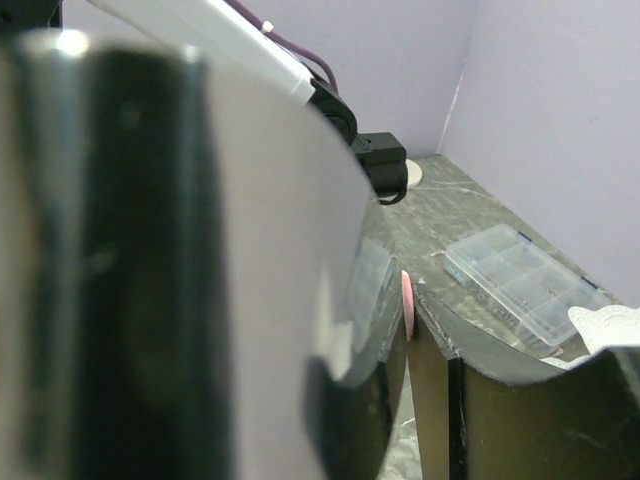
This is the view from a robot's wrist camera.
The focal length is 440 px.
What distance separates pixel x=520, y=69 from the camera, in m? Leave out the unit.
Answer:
0.728
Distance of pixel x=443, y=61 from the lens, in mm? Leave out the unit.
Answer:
841
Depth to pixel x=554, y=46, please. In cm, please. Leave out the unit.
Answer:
65.5
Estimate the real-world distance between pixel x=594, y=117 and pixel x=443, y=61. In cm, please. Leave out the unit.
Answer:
32.8
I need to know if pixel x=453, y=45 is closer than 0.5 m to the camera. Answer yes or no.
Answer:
No
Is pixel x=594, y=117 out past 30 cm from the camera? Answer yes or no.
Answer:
Yes
